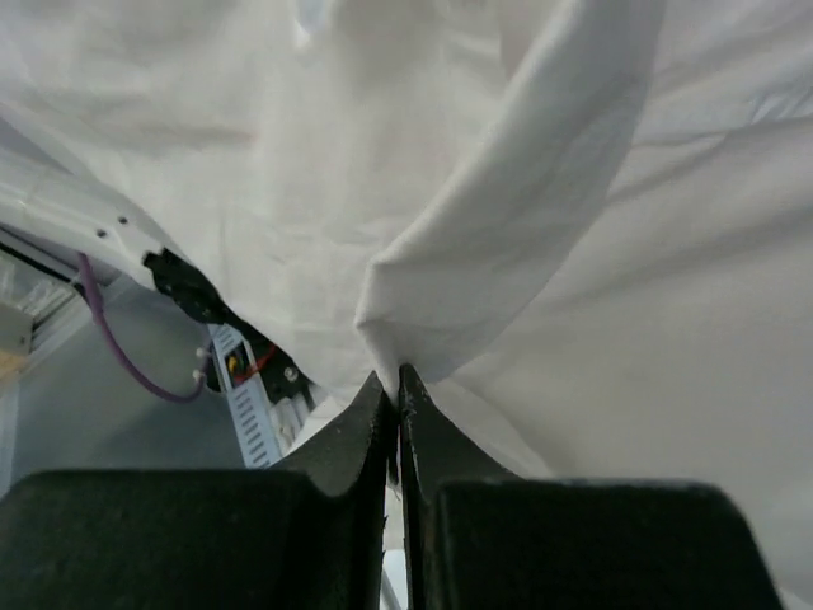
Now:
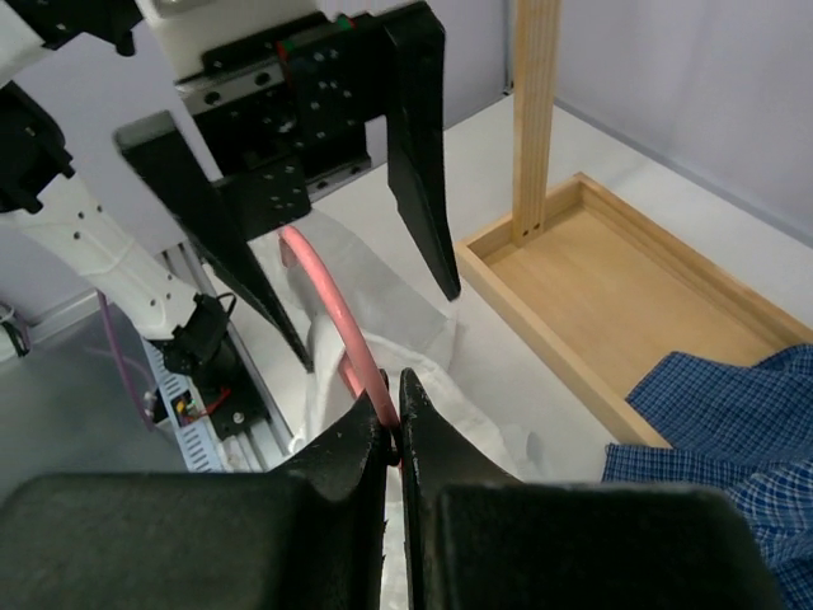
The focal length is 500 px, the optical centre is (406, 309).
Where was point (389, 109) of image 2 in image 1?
moved
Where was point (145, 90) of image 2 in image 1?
out of view
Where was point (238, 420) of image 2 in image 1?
[290, 376]
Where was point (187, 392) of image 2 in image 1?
[241, 344]
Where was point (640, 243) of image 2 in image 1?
out of view
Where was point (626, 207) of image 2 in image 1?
out of view
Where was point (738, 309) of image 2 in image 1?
out of view
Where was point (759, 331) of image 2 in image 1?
out of view
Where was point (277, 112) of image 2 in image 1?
moved
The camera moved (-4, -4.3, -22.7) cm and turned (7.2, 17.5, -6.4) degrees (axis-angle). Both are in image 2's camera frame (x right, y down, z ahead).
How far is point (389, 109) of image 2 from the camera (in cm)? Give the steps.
In image 1: it moved, so can't triangulate
Depth by eye ~ 21.4 cm
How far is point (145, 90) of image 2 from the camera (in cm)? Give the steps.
In image 1: out of view, so can't triangulate
Depth by eye ~ 69.3 cm
